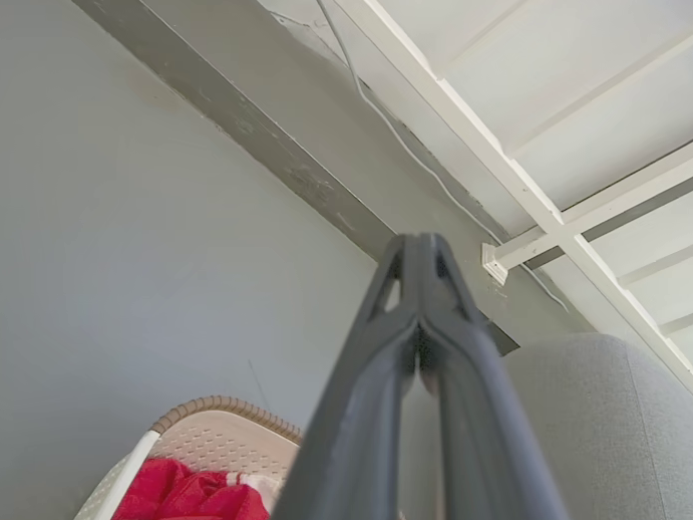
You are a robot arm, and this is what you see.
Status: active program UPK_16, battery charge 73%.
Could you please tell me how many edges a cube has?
Twelve edges
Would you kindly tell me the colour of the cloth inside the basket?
The cloth in the basket is mostly red, with a bit of white.
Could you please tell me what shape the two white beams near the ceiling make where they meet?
A cross shape
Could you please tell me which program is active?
The active program is UPK_16.
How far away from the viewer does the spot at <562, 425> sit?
59.3cm
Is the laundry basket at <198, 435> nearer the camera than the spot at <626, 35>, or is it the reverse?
The laundry basket at <198, 435>
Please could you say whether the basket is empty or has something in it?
It has something in it
